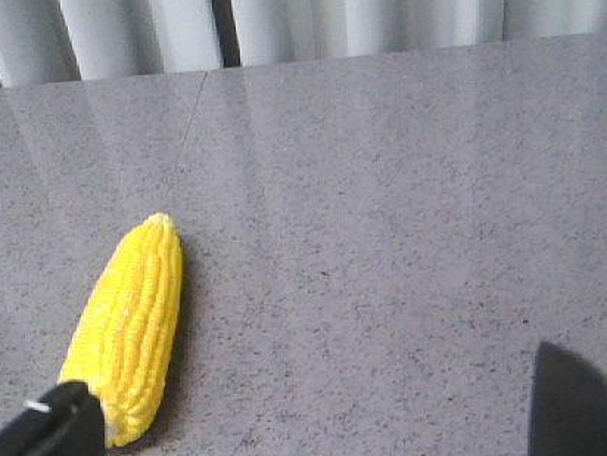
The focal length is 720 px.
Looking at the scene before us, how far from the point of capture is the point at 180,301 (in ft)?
1.50

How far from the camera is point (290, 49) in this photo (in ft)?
2.55

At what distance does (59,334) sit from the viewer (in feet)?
1.46

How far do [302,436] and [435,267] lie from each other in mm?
150

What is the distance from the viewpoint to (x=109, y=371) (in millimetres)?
350

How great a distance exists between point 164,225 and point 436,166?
21.6 centimetres

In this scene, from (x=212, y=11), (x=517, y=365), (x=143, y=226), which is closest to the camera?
(x=517, y=365)

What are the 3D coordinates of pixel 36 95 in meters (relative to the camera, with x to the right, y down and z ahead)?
(-0.277, -0.137, 0.758)

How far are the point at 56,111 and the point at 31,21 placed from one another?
0.12m

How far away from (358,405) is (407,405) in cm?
2.5

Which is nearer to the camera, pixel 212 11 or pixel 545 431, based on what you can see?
pixel 545 431

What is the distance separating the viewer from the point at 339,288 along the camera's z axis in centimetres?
45.1

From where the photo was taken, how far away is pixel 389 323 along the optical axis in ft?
1.38

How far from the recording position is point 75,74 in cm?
81.3

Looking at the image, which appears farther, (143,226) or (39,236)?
(39,236)

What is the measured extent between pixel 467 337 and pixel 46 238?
1.022 ft

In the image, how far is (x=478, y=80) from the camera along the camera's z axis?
0.68m

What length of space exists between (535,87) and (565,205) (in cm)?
19.2

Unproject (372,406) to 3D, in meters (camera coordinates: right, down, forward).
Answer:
(0.035, 0.092, 0.373)

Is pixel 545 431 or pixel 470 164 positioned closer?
pixel 545 431

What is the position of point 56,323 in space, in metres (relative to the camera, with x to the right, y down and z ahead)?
(-0.153, 0.059, 0.452)

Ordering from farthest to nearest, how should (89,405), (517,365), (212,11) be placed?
(212,11) > (517,365) > (89,405)

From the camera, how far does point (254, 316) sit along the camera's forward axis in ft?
1.44
